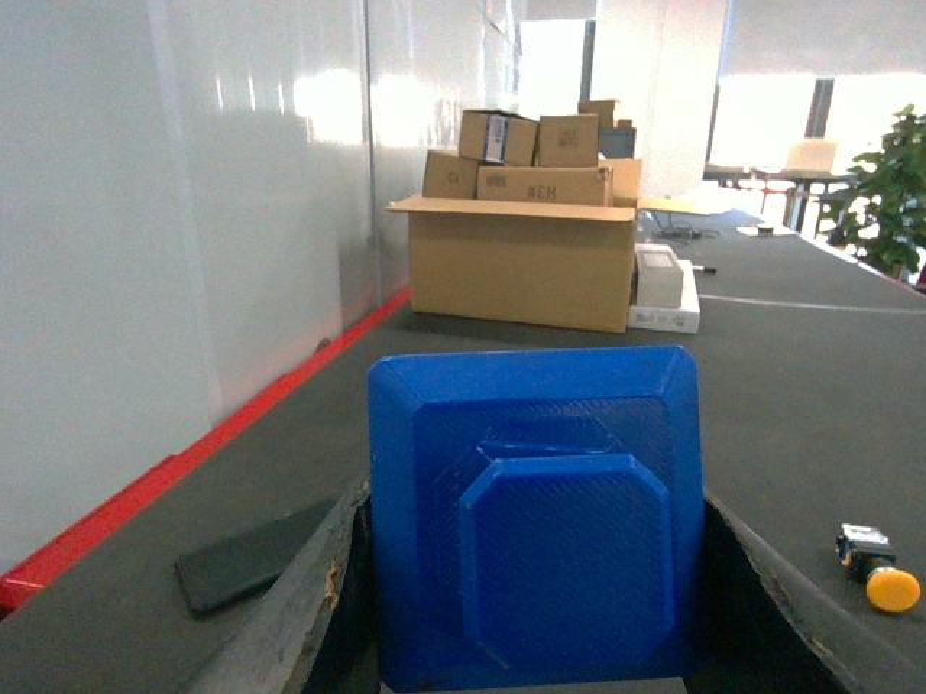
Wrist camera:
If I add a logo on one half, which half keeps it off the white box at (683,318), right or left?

left

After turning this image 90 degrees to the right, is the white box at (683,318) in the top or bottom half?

bottom

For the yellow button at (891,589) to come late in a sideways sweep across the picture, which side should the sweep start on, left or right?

left

